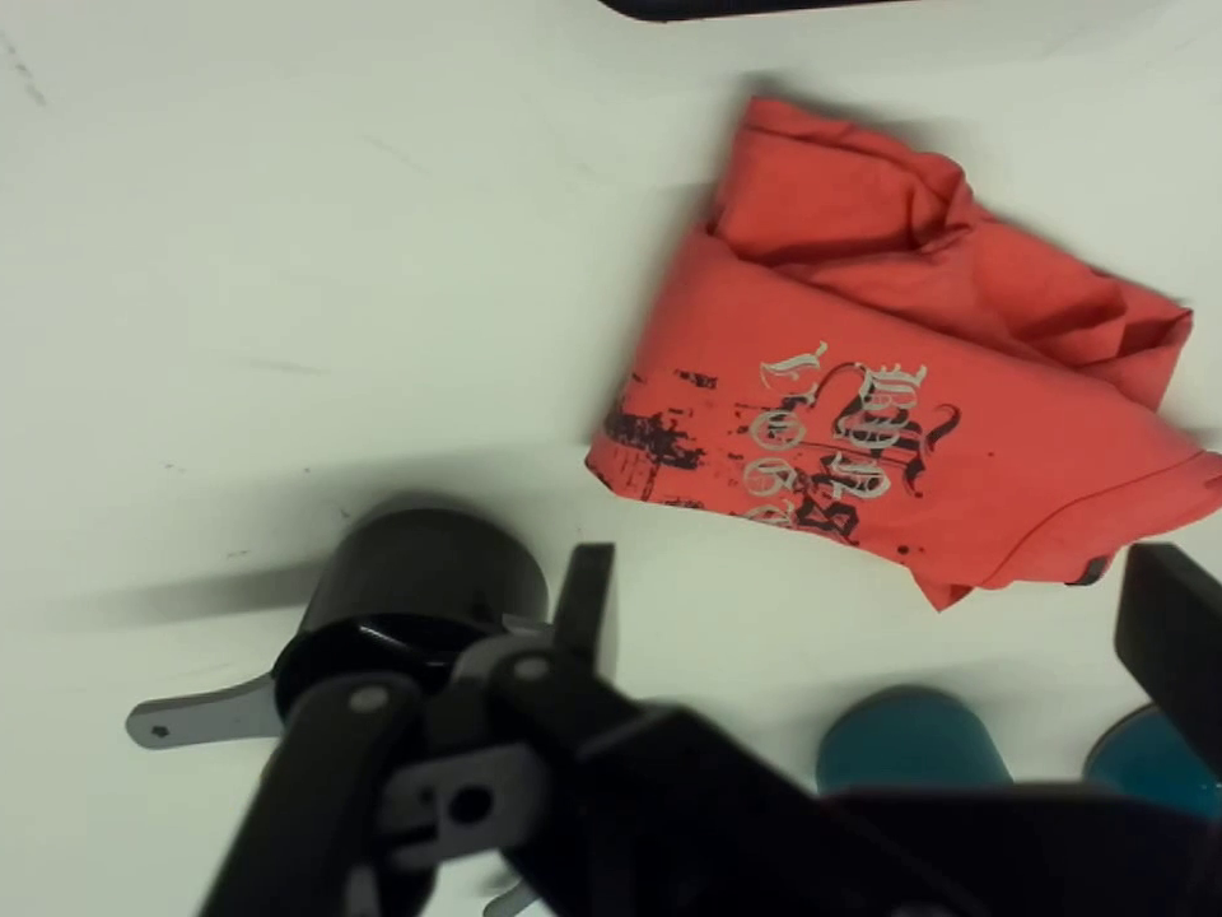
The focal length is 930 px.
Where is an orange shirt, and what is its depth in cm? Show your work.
Position in the image: (900, 380)
Edge pixels: (880, 555), (1006, 224)
Apparent size = √((1006 - 880)² + (555 - 224)²) = 354 px
Physical size ≈ 15.6 cm
Distance from the camera = focal length × physical size / apparent size = 930 × 15.6 / 354 = 41.0 cm
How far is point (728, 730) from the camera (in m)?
0.557
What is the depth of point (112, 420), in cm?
41.0
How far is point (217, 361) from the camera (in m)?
0.399
